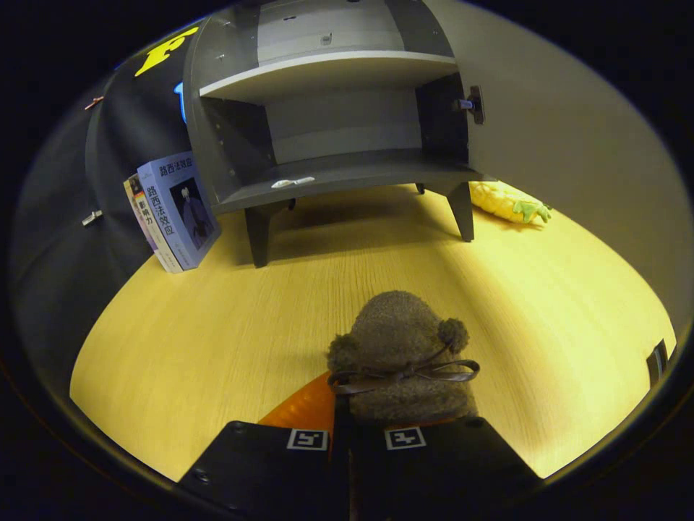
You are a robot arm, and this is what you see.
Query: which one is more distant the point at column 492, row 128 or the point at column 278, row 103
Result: When the point at column 492, row 128 and the point at column 278, row 103 are compared by camera distance, the farther is the point at column 278, row 103.
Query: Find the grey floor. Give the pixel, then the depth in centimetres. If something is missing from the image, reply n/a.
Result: n/a
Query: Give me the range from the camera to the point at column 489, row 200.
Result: The distance between the lens and the point at column 489, row 200 is 36.8 cm.
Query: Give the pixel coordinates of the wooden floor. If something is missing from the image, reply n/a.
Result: column 215, row 341
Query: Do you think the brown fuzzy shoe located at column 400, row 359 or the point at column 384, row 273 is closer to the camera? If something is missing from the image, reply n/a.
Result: Between the brown fuzzy shoe located at column 400, row 359 and the point at column 384, row 273, the one more in the foreground is the brown fuzzy shoe located at column 400, row 359.
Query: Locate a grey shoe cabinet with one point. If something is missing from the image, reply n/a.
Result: column 330, row 116
